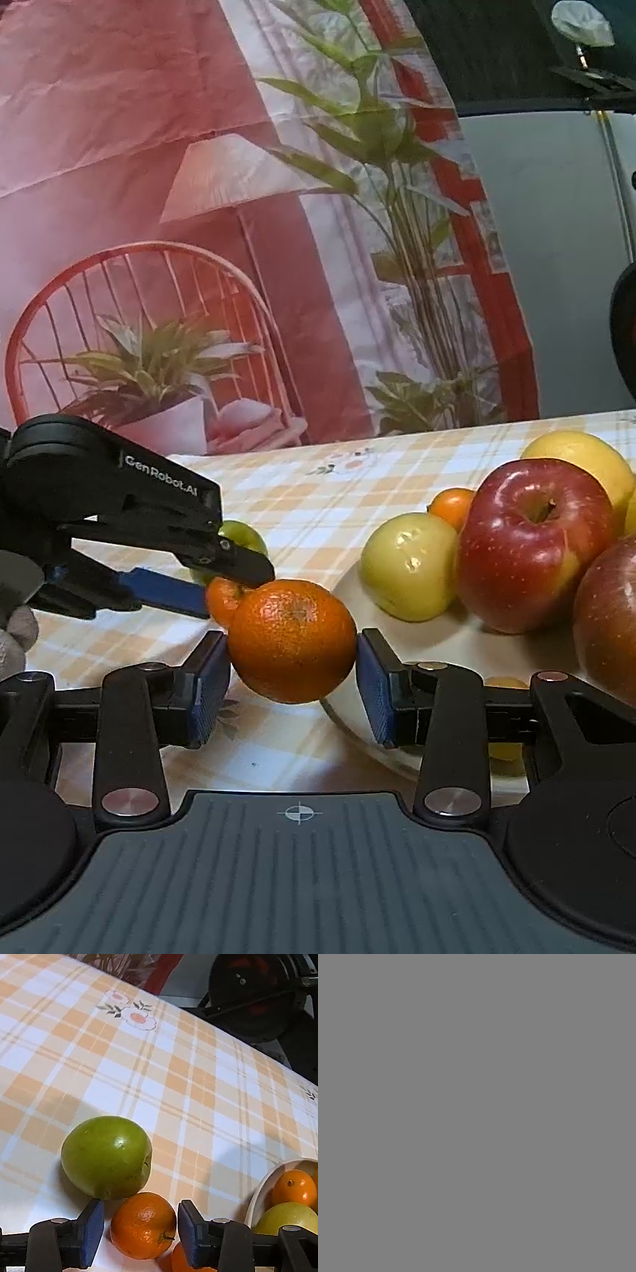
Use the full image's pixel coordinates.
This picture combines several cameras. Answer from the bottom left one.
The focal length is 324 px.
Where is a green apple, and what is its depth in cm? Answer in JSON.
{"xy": [107, 1156], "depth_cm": 15.4}
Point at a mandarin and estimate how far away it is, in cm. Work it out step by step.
Location: (144, 1231)
Edge pixels: (143, 1192), (143, 1260)
Span in pixels = 1260 − 1192 = 68 px
Physical span ≈ 3.4 cm
Distance from the camera = focal length × physical span ÷ span in pixels = 324 × 3.4 ÷ 68 = 16.2 cm
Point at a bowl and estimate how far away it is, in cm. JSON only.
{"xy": [265, 1186], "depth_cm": 20.7}
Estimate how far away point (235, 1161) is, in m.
0.245
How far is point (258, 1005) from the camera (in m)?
1.159
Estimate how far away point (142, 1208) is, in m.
0.155
